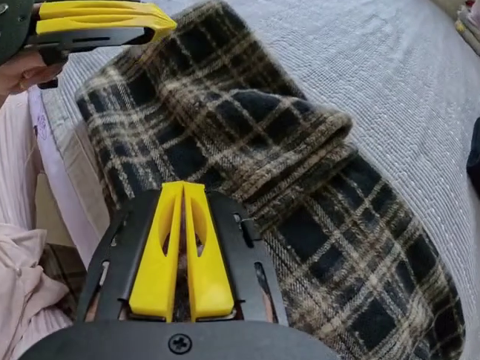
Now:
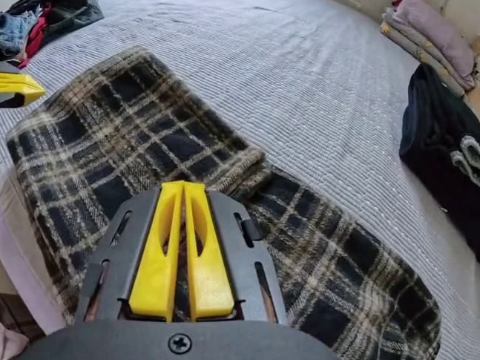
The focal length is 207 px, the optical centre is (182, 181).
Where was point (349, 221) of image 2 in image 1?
[417, 226]
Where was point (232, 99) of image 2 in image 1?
[315, 75]
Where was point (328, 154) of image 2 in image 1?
[405, 150]
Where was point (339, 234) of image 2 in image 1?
[405, 237]
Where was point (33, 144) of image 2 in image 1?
[105, 103]
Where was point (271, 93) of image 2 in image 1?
[355, 75]
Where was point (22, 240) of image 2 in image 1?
[86, 195]
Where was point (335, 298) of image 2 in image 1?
[389, 300]
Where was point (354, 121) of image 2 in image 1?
[432, 121]
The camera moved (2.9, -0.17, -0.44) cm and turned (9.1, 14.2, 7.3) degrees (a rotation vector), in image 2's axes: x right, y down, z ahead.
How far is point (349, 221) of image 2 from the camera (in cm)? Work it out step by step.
Match in image 1: (417, 226)
Lens distortion: too large to triangulate
Estimated depth ≈ 17.6 cm
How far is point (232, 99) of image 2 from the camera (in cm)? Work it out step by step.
Match in image 1: (315, 75)
Lens distortion: too large to triangulate
Estimated depth ≈ 30.4 cm
